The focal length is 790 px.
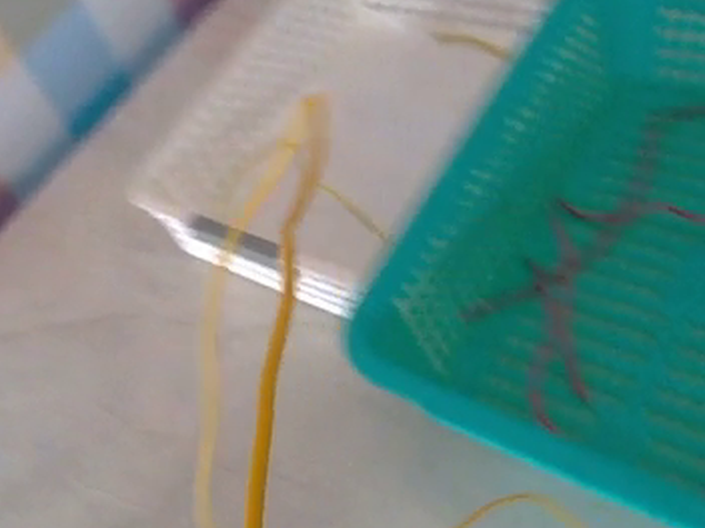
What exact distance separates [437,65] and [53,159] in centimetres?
39.0

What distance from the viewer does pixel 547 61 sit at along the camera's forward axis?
0.515 metres

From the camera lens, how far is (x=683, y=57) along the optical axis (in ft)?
1.867

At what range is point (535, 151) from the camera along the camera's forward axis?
1.719ft

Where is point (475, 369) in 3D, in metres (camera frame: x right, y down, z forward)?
(0.075, 0.066, 0.498)

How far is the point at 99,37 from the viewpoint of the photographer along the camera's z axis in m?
0.775

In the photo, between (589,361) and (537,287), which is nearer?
(589,361)

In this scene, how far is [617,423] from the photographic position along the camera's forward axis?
0.461 m

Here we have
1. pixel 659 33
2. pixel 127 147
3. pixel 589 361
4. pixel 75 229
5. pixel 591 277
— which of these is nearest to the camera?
pixel 589 361

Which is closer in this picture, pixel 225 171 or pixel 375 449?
pixel 375 449

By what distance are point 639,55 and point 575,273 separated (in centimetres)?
16.6

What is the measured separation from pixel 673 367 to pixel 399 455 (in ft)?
0.535

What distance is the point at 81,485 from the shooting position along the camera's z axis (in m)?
0.513

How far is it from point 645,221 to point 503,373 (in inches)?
5.43

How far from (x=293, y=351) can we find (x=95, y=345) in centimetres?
16.2

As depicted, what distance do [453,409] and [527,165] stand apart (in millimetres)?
203

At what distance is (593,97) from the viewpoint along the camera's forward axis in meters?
0.572

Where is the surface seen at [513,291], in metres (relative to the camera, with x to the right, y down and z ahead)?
(0.101, 0.018, 0.520)

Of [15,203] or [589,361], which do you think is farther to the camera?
[15,203]

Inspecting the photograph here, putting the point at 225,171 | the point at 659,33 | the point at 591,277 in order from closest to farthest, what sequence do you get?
the point at 591,277 < the point at 659,33 < the point at 225,171

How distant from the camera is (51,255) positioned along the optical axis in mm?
652

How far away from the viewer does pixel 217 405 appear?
0.529 m

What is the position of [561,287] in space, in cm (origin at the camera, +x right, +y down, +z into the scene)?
(13.0, 1.6, 51.9)
